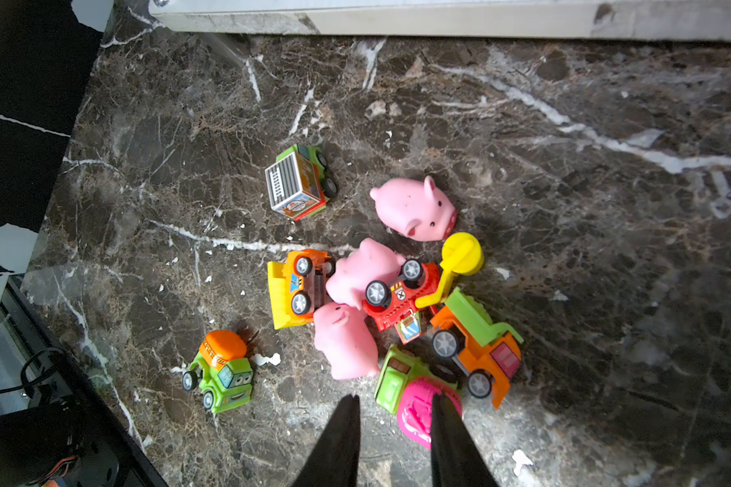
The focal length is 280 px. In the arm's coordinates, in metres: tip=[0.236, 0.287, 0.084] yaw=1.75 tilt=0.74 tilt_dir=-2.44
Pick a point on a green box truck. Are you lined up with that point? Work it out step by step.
Green box truck: at (299, 181)
Where the gripper would land if lowered vertically: (441, 364)
Error right in the picture ≈ -0.079 m
Error up in the picture ≈ 0.100 m
Picture right, in the arm's axes = (cos(yaw), sin(yaw)) = (cos(1.75), sin(1.75)) = (-0.178, 0.984)
Picture up, in the arm's axes = (-sin(yaw), cos(yaw)) = (-0.984, -0.178)
Move = error right * picture right + error up * picture up = -0.079 * (-0.178, 0.984) + 0.100 * (-0.984, -0.178) = (-0.084, -0.096) m
Target = tip + move = (0.236, 0.287) + (-0.084, -0.096) = (0.152, 0.191) m
Length of the move = sqrt((-0.084)^2 + (-0.096)^2) = 0.128 m
Lined up (within 0.02 m)? 0.128 >= 0.02, so no
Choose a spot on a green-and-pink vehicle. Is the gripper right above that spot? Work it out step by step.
Green-and-pink vehicle: at (410, 387)
Where the gripper would land if lowered vertically: (441, 364)
Error right in the picture ≈ -0.009 m
Error up in the picture ≈ -0.006 m
Picture right, in the arm's axes = (cos(yaw), sin(yaw)) = (cos(1.75), sin(1.75)) = (-0.178, 0.984)
Picture up, in the arm's axes = (-sin(yaw), cos(yaw)) = (-0.984, -0.178)
Move = error right * picture right + error up * picture up = -0.009 * (-0.178, 0.984) + (-0.006) * (-0.984, -0.178) = (0.008, -0.008) m
Target = tip + move = (0.236, 0.287) + (0.008, -0.008) = (0.244, 0.279) m
Length of the move = sqrt(0.008^2 + (-0.008)^2) = 0.011 m
Lined up (within 0.02 m)? 0.011 < 0.02, so yes
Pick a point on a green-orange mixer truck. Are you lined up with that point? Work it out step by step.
Green-orange mixer truck: at (222, 369)
Where the gripper would land if lowered vertically: (441, 364)
Error right in the picture ≈ -0.152 m
Error up in the picture ≈ -0.014 m
Picture right, in the arm's axes = (cos(yaw), sin(yaw)) = (cos(1.75), sin(1.75)) = (-0.178, 0.984)
Picture up, in the arm's axes = (-sin(yaw), cos(yaw)) = (-0.984, -0.178)
Move = error right * picture right + error up * picture up = -0.152 * (-0.178, 0.984) + (-0.014) * (-0.984, -0.178) = (0.041, -0.147) m
Target = tip + move = (0.236, 0.287) + (0.041, -0.147) = (0.277, 0.140) m
Length of the move = sqrt(0.041^2 + (-0.147)^2) = 0.153 m
Lined up (within 0.02 m)? 0.153 >= 0.02, so no
